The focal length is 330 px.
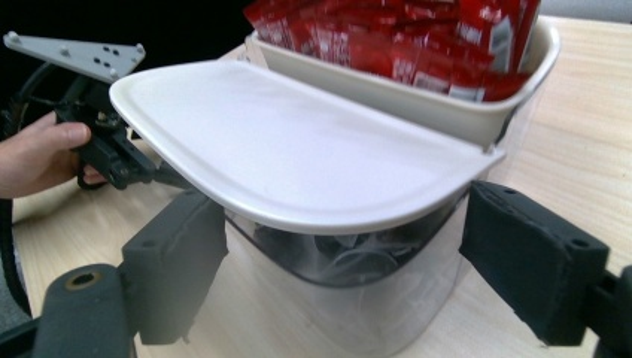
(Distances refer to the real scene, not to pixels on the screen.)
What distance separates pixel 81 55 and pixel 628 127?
17.42 inches

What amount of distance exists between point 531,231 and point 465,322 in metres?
0.147

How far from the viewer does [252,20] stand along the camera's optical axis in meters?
0.191

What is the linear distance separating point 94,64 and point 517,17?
0.957 feet

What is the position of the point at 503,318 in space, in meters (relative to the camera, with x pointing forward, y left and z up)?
(0.189, -0.110, -0.082)

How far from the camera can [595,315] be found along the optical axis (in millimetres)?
64

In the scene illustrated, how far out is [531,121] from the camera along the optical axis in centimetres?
28.6

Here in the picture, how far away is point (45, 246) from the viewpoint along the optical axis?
32.2cm

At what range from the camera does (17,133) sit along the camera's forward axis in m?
0.317

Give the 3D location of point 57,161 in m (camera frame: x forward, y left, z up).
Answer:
(0.319, 0.256, 0.017)

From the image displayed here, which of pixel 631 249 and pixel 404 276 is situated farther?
pixel 631 249

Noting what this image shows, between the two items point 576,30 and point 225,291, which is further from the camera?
point 576,30

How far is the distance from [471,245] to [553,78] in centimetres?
31.6

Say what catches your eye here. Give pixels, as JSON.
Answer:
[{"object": "white lid", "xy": [298, 149]}]

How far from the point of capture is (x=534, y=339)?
180 mm

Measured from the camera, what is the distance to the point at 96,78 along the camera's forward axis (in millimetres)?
260

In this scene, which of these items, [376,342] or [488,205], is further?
[376,342]

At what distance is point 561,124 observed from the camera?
0.276 m
